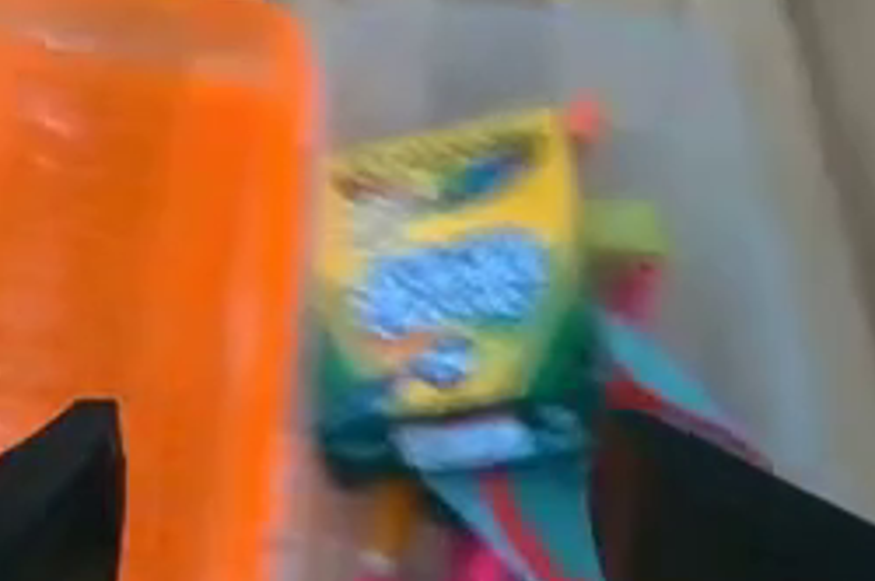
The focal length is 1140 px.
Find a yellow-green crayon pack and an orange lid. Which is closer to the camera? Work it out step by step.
Yellow-green crayon pack: pixel (446, 278), depth: about 29.6 cm
Orange lid: pixel (26, 253), depth: about 35.5 cm
Compare the depths: 29.6 < 35.5
Closer to the camera: yellow-green crayon pack
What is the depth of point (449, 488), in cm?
28.9
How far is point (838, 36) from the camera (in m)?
0.421
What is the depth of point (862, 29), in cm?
42.4
